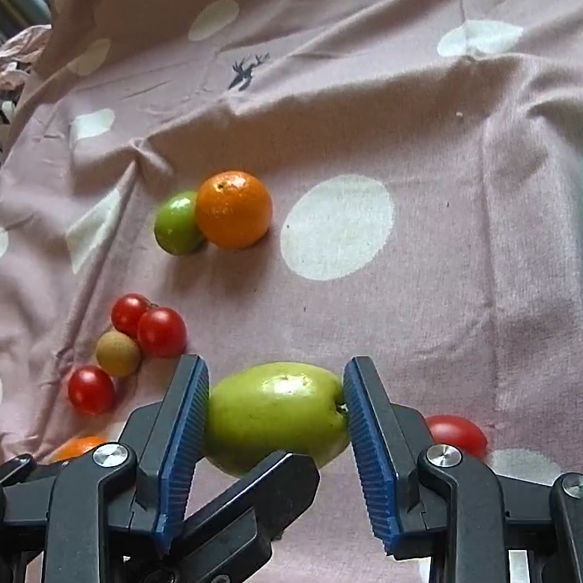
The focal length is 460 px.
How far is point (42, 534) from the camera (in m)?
0.062
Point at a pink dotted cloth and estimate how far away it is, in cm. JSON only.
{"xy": [429, 36], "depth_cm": 31.5}
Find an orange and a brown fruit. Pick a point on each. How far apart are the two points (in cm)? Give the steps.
Orange: pixel (234, 208), depth ≈ 25.7 cm
Brown fruit: pixel (118, 352), depth ≈ 25.4 cm
Gap across the image ≈ 10.7 cm
Depth gap = 25.7 - 25.4 = 0.3 cm
Distance = sqrt(gap across the image^2 + depth gap^2) = sqrt(10.7^2 + 0.3^2) = 10.7 cm
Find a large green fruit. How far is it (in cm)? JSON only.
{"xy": [276, 415], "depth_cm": 11.4}
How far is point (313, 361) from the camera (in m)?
0.221
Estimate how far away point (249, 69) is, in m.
0.393
